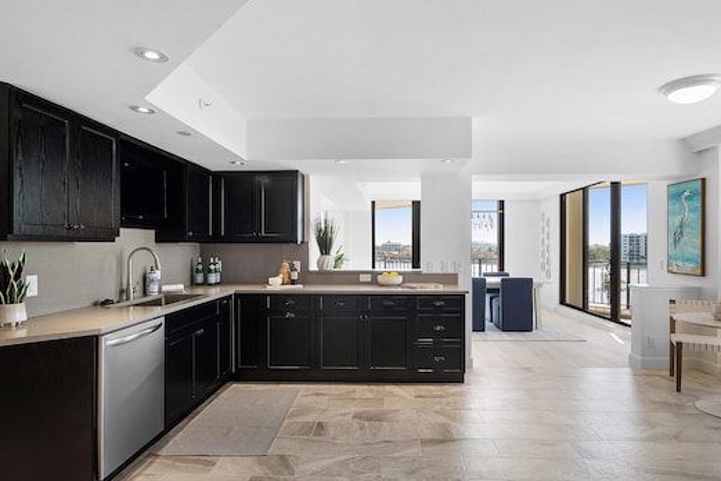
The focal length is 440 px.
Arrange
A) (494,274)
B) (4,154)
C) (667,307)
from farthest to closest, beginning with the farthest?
(494,274)
(667,307)
(4,154)

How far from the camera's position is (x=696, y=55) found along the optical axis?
2686 mm

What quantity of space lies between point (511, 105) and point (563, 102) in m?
0.43

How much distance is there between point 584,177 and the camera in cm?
501

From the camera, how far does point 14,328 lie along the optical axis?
249 centimetres

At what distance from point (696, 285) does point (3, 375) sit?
19.8 ft

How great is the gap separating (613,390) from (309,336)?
9.77ft

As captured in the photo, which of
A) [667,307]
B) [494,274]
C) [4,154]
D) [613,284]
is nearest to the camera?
[4,154]

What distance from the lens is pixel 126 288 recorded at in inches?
149

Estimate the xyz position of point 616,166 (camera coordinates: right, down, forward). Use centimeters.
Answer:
(290, -83, 480)

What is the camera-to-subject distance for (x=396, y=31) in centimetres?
245

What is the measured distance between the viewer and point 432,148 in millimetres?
4105

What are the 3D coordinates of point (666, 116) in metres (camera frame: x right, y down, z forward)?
(2.86, -1.16, 3.96)

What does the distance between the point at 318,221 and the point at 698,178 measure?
4.39 meters

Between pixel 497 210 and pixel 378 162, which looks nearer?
pixel 378 162

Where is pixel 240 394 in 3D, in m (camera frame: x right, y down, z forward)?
(-1.11, 1.43, 4.06)

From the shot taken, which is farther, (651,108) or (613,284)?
(613,284)

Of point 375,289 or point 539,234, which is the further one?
point 539,234

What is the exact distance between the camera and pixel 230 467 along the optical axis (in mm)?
2747

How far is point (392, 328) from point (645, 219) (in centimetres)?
426

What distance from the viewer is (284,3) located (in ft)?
7.22

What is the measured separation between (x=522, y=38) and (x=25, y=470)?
348cm

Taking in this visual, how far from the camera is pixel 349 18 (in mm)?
2331
